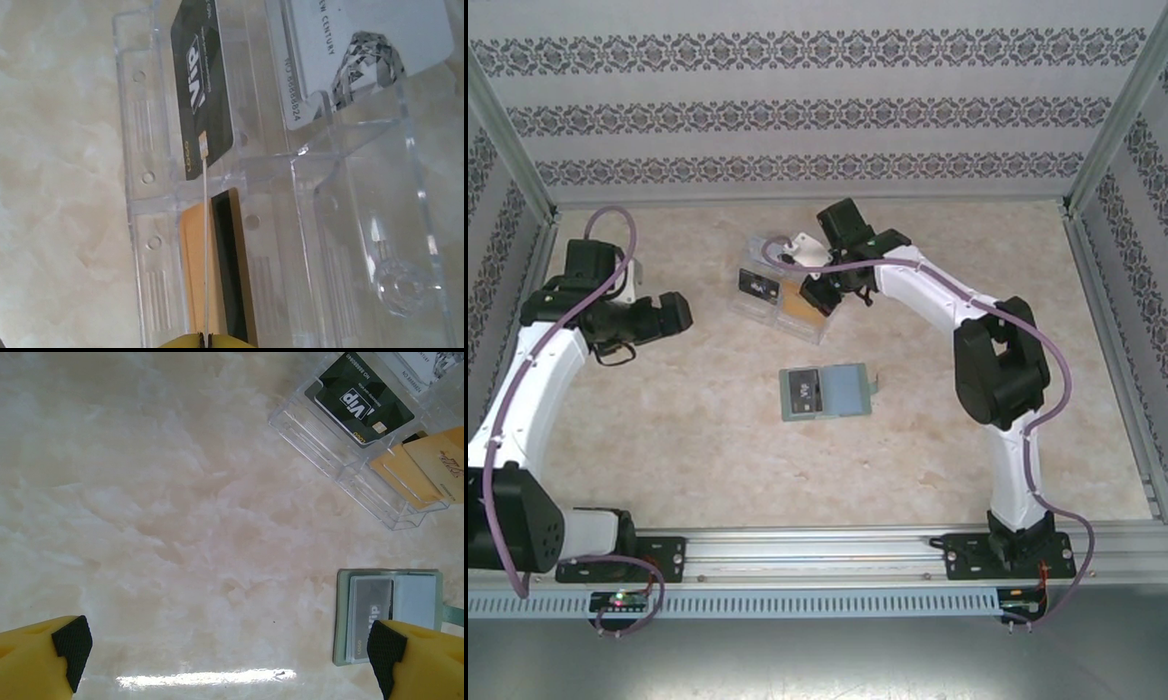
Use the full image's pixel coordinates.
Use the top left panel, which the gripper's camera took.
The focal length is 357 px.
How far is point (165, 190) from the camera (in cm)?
19.9
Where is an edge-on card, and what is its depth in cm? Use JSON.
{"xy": [205, 262], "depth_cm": 13.9}
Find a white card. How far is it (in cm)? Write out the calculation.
Location: (350, 45)
Endpoints: (276, 65), (451, 36)
Apparent size = √((451 − 276)² + (65 − 36)²) = 177 px
Actual size ≈ 5.5 cm
Distance = focal length × actual size ÷ apparent size = 357 × 5.5 ÷ 177 = 11.1 cm
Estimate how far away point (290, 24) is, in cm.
13.1
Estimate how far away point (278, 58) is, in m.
0.133
